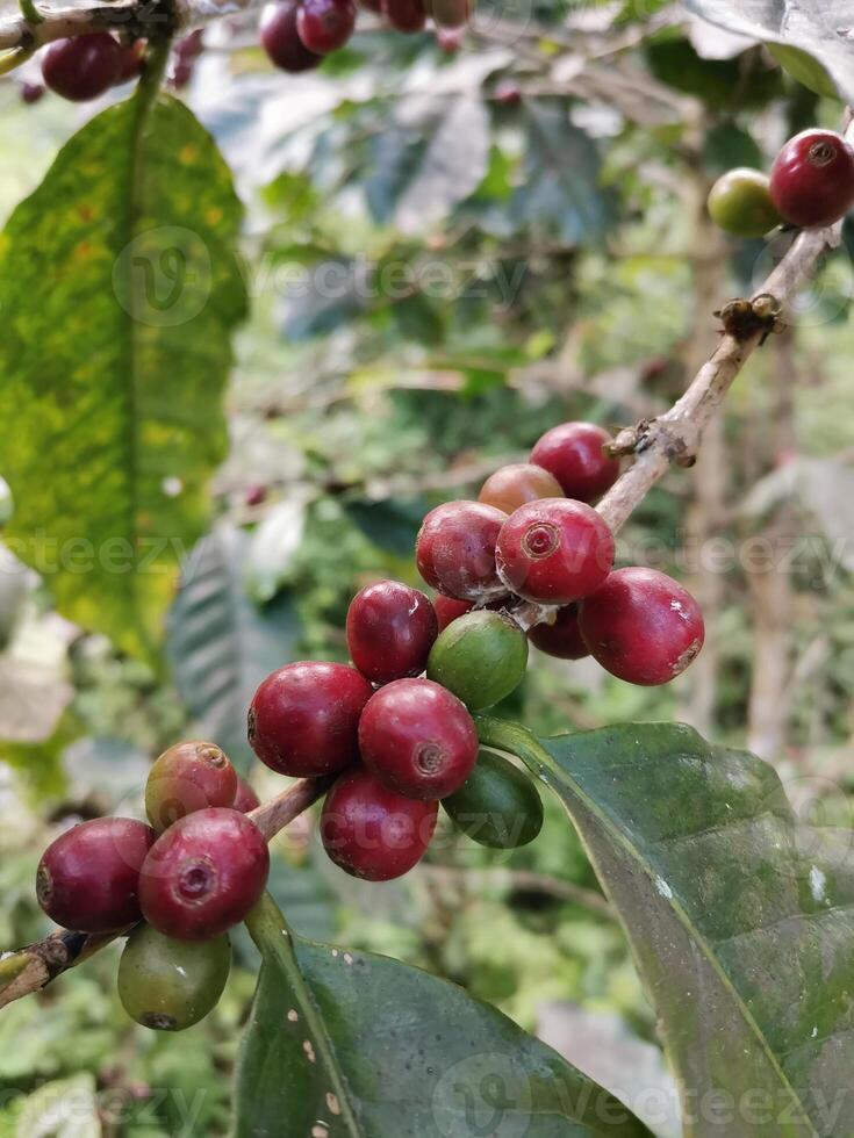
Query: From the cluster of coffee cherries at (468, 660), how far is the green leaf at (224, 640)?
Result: 21.9 centimeters
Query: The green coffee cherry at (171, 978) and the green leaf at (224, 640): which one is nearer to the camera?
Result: the green coffee cherry
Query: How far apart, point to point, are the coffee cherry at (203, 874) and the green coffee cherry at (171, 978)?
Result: 1.4 centimeters
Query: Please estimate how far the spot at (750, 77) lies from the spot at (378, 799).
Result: 23.7 centimeters
